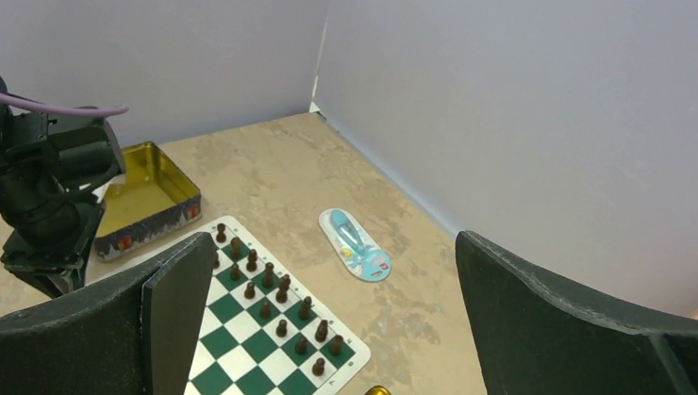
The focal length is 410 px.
hey which is further back, the surface at (x=372, y=176) or the surface at (x=502, y=290)
Answer:
surface at (x=372, y=176)
Which of the two, the surface at (x=461, y=250) or the surface at (x=100, y=51), is further from the camera?
Answer:
surface at (x=100, y=51)
farther from camera: the surface at (x=590, y=240) than the surface at (x=134, y=289)? Answer yes or no.
Answer:
yes
Let me know the depth of the surface at (x=461, y=319). Answer in inches.
Answer:
25.5
Kindly provide the distance between the surface at (x=100, y=51) and the surface at (x=502, y=290). Answer in inches.
Answer:
29.6
How far is the surface at (x=461, y=319) away from the surface at (x=372, y=176) (inches)?
Answer:
13.6
How far is the surface at (x=134, y=289) from the surface at (x=461, y=250) (inches)?
Answer:
4.0
